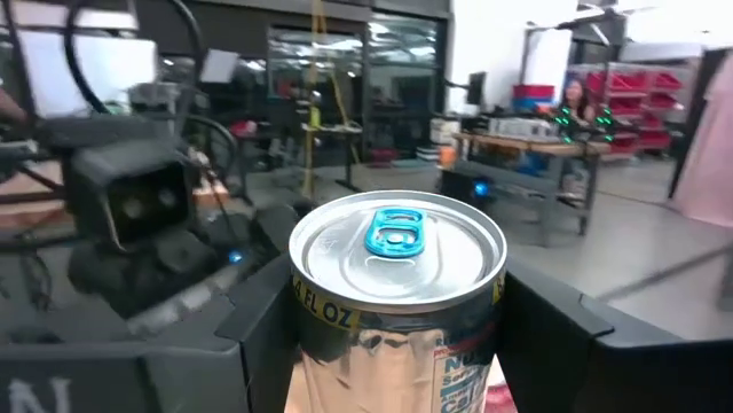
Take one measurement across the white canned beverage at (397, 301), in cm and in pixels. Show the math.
True span ≈ 4.4 cm
Edges: (299, 301), (498, 301)
Span in the image = 498 - 299 = 199 px
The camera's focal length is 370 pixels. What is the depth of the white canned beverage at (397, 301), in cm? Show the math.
Distance = focal length · true span / span in the image = 370 · 4.4 / 199 = 8.2 cm
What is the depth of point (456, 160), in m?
4.009
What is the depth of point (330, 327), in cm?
7.9
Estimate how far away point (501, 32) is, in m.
4.702
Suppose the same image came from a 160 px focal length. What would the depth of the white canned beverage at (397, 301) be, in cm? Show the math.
Distance = focal length · true span / span in the image = 160 · 4.4 / 199 = 3.5 cm
